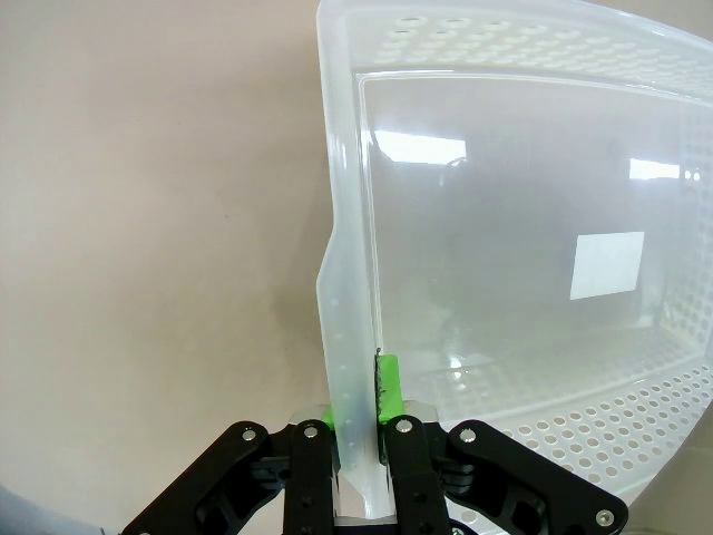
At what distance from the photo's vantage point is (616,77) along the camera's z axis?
0.157 metres

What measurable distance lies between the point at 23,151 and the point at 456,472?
0.263 metres

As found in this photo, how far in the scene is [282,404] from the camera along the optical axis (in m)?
0.227

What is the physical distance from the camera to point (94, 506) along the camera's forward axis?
27.8 cm

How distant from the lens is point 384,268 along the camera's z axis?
0.640 ft

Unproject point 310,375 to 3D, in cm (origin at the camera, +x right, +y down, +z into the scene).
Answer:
(-2.6, 5.7, 22.0)

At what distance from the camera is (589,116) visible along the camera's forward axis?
169 mm

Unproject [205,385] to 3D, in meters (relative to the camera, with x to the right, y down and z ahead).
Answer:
(-0.089, 0.066, 0.222)

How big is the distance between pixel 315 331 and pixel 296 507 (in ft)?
0.438

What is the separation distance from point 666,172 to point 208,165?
25.0 cm

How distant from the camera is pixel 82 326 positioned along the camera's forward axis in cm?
20.9

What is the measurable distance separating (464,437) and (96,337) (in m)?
0.220

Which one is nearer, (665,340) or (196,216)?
(196,216)

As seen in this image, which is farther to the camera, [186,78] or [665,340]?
[665,340]

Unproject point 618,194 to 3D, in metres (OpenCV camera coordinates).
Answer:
(0.142, -0.043, 0.184)

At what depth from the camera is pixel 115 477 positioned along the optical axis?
259 mm

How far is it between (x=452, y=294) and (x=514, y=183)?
0.207 feet

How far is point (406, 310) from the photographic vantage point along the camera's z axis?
8.00 inches

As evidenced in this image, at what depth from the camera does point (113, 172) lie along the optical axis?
0.585ft

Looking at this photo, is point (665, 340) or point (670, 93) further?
point (665, 340)

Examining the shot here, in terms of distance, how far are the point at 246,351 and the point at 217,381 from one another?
30 millimetres
